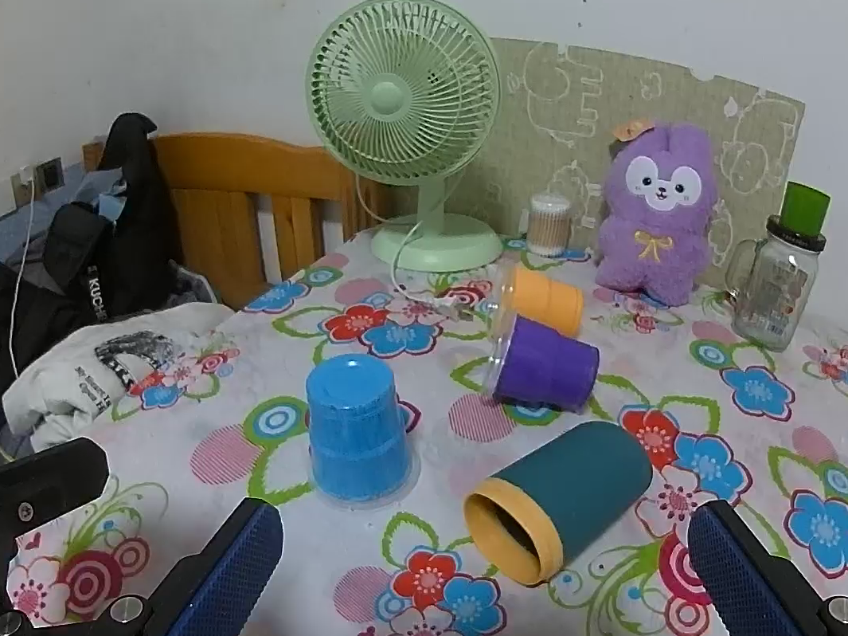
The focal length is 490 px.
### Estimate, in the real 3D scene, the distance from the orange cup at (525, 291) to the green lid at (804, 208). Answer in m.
0.313 metres.

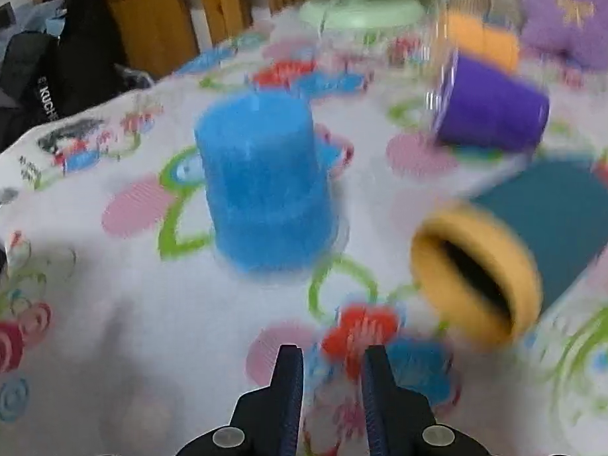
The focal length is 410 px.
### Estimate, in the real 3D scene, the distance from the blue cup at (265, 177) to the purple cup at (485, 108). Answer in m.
0.154 metres.

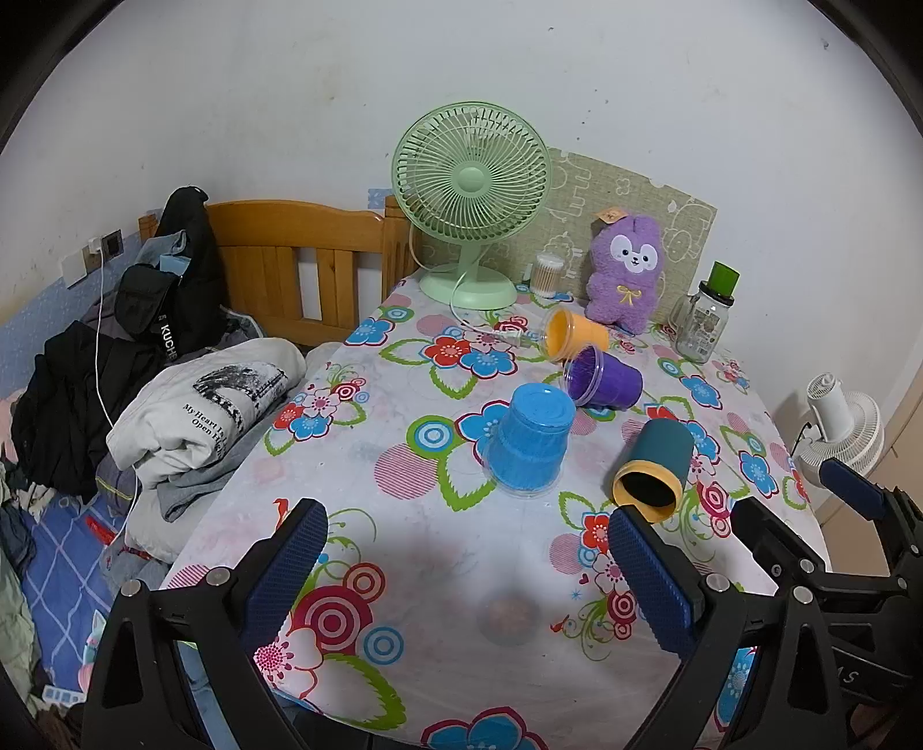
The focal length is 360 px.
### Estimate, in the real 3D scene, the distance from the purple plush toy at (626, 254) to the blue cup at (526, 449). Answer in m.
0.454 metres.

